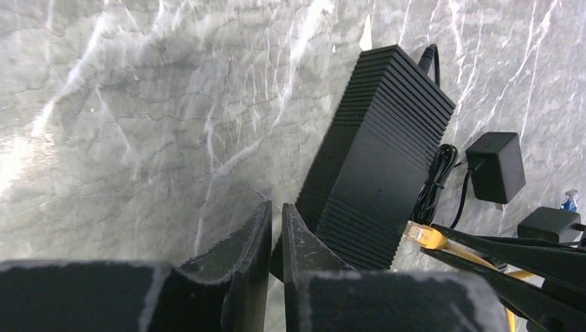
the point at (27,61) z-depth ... 116 mm
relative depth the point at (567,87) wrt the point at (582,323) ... 201 mm
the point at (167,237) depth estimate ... 148 mm
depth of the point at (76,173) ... 127 mm
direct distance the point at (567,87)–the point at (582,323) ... 304 mm
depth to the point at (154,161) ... 142 mm
